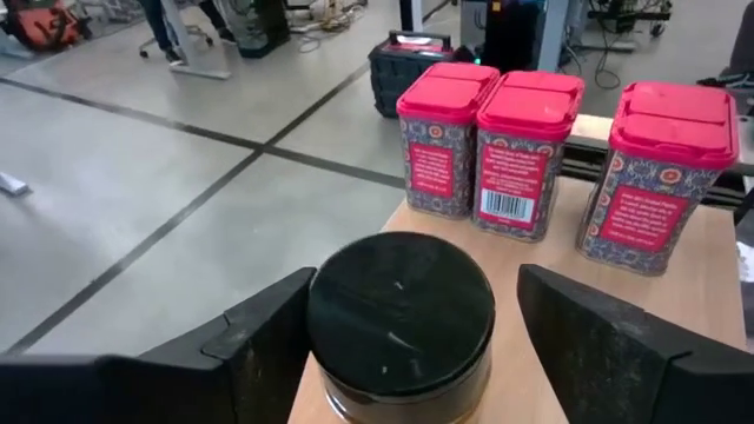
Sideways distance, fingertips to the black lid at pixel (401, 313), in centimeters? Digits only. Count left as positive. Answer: 0.5
